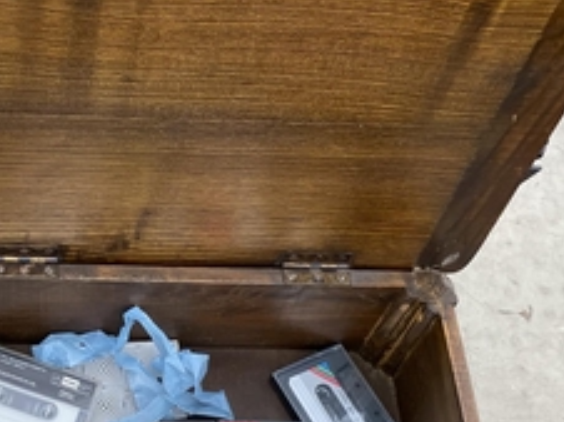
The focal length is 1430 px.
Question: Quick one: depth of the black cassette-like box at pixel 343,415? Use centimetres. A rough figure will do. Answer in a sentence.
Answer: Relative to the camera, the black cassette-like box at pixel 343,415 sits at a depth of 113 centimeters.

Question: Depth estimate for the blue plastic bag, please. Use centimetres. A rough figure will do. Answer in a sentence.
Answer: Along the camera's viewing axis, the blue plastic bag is 114 centimeters out.

Question: From the camera, how far is the open box lid at pixel 185,83? Use centimetres. A rough figure will do. Answer in a sentence.
Answer: The distance between the lens and the open box lid at pixel 185,83 is 92 centimeters.

